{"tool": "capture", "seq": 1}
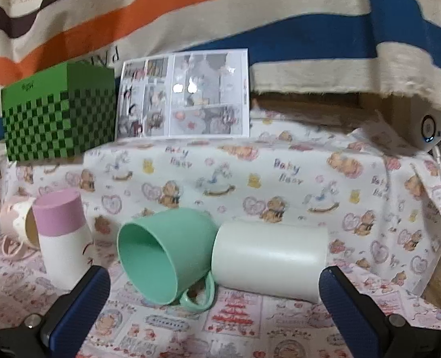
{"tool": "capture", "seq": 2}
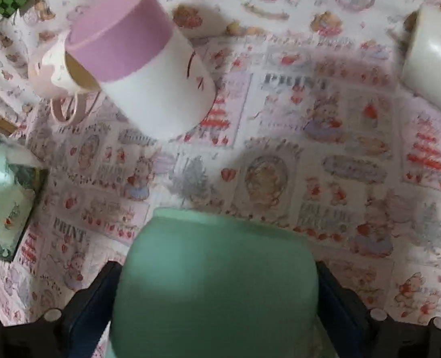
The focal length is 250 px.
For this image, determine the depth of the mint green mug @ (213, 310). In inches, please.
~3 inches
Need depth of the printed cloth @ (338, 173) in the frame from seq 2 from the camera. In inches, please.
~6 inches
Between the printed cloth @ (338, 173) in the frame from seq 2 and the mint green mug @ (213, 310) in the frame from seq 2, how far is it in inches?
~5 inches
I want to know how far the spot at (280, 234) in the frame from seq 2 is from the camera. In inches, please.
~3 inches
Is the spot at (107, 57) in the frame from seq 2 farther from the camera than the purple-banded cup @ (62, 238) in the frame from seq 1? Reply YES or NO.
NO
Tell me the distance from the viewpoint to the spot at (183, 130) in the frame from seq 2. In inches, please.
~7 inches
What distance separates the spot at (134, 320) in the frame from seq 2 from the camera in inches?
~3 inches
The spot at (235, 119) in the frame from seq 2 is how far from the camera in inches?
~7 inches
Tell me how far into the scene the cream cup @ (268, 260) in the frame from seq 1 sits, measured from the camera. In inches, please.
~9 inches
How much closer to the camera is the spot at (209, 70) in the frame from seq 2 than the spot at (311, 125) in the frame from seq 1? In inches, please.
6 inches
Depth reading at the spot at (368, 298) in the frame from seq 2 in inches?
~5 inches
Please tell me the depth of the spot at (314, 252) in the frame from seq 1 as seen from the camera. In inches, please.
~8 inches
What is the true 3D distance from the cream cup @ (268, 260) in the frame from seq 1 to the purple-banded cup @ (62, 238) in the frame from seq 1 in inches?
~9 inches
